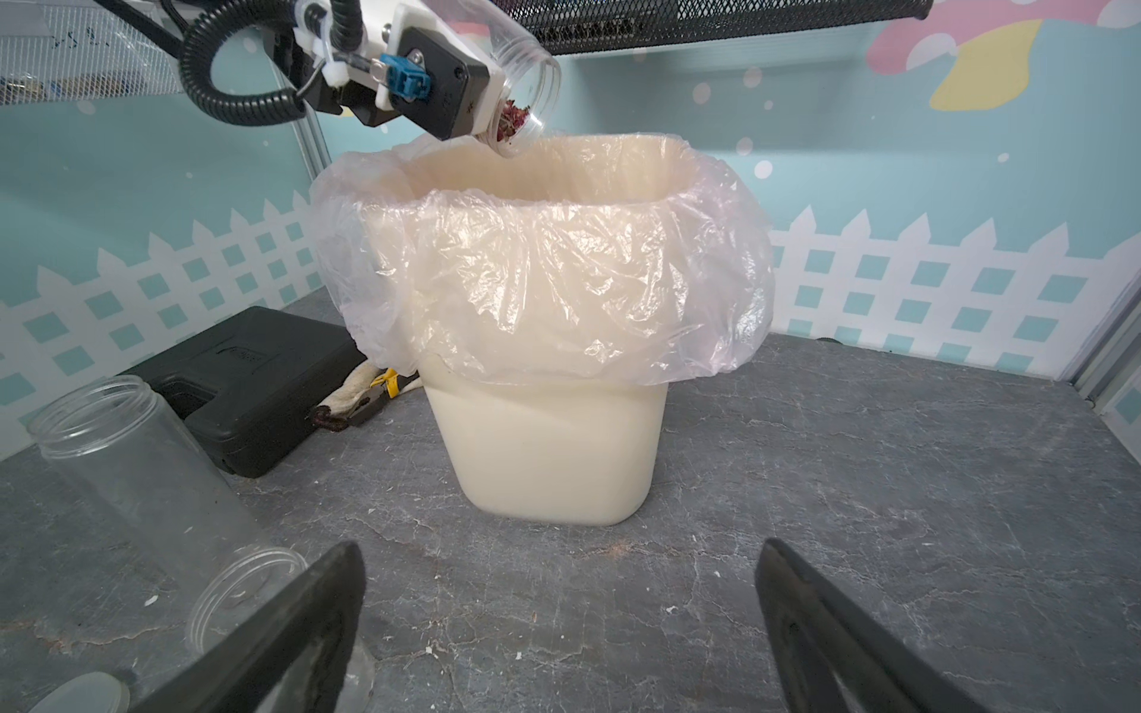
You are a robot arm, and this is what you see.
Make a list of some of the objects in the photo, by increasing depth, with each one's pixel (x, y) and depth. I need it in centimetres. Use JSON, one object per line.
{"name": "clear plastic bag", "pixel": [643, 259], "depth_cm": 18.2}
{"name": "cream trash bin", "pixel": [583, 452], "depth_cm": 28.7}
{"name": "black plastic case", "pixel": [246, 387], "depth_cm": 42.9}

